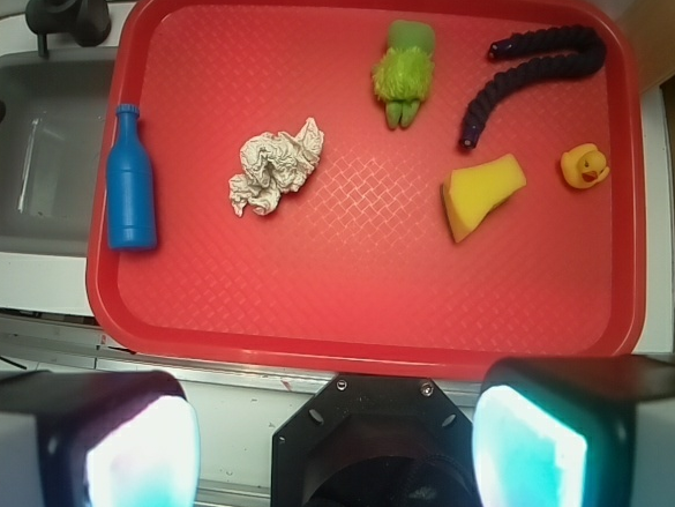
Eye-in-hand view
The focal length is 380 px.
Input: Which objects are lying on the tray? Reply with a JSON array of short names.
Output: ["blue bottle", "crumpled paper", "green fuzzy toy", "dark twisted rope-like object", "yellow sponge-like piece", "rubber duck"]
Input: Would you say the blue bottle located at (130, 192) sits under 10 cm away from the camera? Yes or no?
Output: No.
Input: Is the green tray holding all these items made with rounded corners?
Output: The corners are rounded, but the tray is red.
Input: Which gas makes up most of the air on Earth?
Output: Nitrogen
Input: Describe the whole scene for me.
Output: A tray with a textured surface is seen from above, with a handful of small toys and household items spread across it. Part of a grey sink basin shows on the left, and dark gripper parts with bright, glowing pads are at the bottom of the view.
